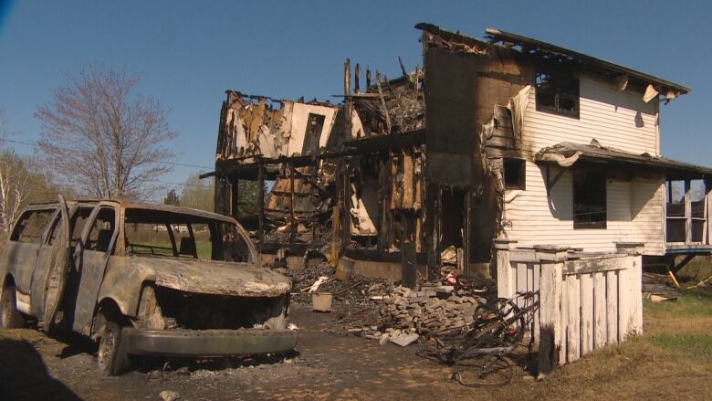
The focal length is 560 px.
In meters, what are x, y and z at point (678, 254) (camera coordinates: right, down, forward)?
(10.15, 1.69, 17.70)

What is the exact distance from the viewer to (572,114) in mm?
15914

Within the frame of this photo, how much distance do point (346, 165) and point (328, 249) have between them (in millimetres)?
2289

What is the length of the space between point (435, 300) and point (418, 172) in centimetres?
373

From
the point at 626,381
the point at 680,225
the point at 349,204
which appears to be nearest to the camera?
the point at 626,381

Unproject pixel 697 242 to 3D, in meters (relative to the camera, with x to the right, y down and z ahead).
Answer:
(10.90, 1.34, 17.94)

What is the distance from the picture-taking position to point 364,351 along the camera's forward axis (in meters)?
8.05

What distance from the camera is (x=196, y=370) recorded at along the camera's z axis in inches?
244

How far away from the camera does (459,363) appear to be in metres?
6.75

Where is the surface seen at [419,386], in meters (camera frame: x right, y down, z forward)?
(0.68, 2.01, 6.07)

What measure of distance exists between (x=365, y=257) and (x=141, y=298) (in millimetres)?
8471

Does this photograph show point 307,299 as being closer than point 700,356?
No

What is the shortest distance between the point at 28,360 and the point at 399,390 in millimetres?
4222

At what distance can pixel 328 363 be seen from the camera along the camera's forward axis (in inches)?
282

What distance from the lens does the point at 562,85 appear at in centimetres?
1569

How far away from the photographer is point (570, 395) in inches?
209

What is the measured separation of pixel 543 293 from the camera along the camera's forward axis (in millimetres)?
6012

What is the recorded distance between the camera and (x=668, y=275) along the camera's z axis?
17.7 meters

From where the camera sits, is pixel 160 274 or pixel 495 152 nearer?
pixel 160 274

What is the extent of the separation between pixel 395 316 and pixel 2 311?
6.05 metres

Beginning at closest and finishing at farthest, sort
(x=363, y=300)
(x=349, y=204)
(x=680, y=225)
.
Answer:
(x=363, y=300) → (x=349, y=204) → (x=680, y=225)

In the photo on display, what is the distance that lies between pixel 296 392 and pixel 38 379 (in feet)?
8.64
